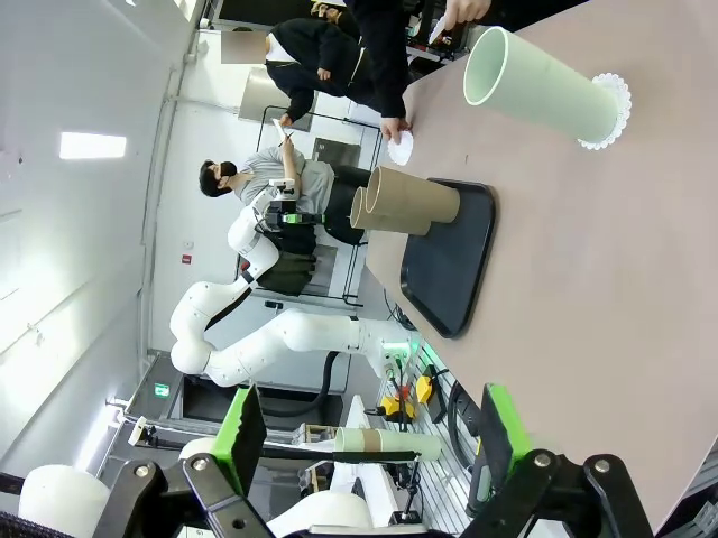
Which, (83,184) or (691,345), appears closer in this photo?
(691,345)

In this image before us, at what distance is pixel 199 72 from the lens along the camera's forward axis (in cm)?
381.5

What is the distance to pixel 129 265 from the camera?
3.579 m

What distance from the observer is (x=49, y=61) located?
1616 millimetres

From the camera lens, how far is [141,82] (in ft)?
9.961

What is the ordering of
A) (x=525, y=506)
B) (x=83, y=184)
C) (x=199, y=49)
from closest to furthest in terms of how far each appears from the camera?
(x=525, y=506)
(x=83, y=184)
(x=199, y=49)

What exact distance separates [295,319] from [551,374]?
776 millimetres

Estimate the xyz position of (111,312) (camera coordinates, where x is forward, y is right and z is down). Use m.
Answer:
(3.225, -2.279, 0.275)

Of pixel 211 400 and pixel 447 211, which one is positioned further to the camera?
pixel 211 400

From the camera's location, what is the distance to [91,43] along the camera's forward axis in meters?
1.999

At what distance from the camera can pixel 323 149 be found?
4.443 meters

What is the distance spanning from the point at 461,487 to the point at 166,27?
4344mm

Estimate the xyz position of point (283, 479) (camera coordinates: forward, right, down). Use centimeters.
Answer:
(408.9, -86.6, 218.0)

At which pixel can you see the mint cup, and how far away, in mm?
(544, 91), 328 mm

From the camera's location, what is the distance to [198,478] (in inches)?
3.55

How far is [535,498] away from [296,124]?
465.7cm

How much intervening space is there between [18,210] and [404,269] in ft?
7.311

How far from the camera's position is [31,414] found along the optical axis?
1.888 meters
